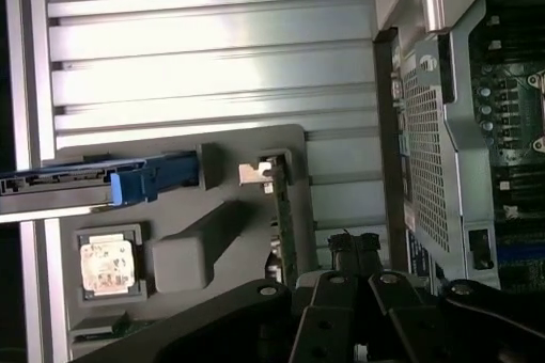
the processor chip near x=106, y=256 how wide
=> 4.3 cm
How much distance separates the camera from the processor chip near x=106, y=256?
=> 34.6 cm
